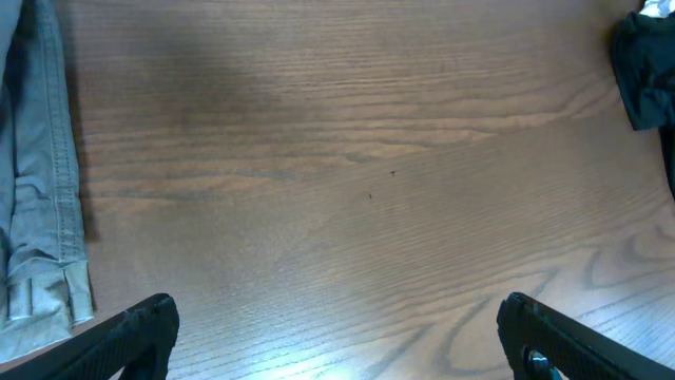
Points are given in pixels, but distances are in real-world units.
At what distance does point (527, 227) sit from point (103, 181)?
45.1 centimetres

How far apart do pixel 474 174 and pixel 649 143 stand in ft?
1.141

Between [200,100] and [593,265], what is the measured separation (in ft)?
1.674

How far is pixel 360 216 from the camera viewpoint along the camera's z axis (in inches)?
13.77

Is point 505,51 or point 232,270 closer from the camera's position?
point 232,270

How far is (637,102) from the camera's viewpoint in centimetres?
50.9

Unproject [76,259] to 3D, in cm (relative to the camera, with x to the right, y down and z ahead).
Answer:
(-18.5, 4.8, 23.8)

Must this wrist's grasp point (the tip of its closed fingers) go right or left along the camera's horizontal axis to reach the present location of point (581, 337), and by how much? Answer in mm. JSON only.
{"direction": "right", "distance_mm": 51}

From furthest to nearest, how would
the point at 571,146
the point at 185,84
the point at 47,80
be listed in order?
the point at 571,146
the point at 185,84
the point at 47,80

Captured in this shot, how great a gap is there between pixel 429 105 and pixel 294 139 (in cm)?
17.0

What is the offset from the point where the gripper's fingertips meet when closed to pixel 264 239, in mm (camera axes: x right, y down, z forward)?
(-69, 11, 220)

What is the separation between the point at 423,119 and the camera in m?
0.395

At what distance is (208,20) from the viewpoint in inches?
13.16

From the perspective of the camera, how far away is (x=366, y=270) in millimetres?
342

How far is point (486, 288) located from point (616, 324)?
20.9 centimetres

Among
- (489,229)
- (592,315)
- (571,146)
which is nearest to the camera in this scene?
(489,229)

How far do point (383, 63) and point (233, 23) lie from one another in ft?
0.544

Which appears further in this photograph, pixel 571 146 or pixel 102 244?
pixel 571 146

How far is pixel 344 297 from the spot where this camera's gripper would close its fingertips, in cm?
24.4

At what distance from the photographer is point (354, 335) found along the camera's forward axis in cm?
32.6

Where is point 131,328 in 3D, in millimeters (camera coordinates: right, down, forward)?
(-46, 30, 74)

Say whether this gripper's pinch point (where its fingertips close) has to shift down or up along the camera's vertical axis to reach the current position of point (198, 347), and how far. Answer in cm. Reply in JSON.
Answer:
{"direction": "down", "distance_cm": 9.7}

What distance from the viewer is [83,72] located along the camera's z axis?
0.954 feet

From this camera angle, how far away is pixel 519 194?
16.63 inches

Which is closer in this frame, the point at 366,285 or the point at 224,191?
the point at 224,191

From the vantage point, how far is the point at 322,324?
318 millimetres

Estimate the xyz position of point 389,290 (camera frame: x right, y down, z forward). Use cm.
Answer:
(5.0, 10.1, 34.6)
